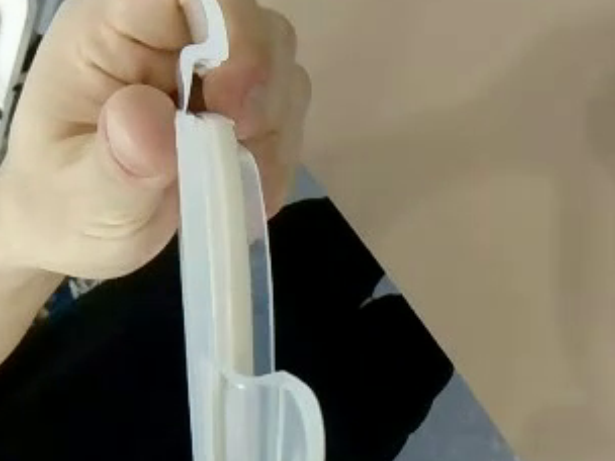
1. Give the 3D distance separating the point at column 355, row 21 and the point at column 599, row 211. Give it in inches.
About 9.1 in
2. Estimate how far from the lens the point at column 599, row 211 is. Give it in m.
About 0.473 m
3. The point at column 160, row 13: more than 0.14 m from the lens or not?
Yes
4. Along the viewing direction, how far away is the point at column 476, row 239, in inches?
About 21.6 in
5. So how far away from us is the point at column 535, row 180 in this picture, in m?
About 0.500 m
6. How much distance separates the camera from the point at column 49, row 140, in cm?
About 22.0 cm
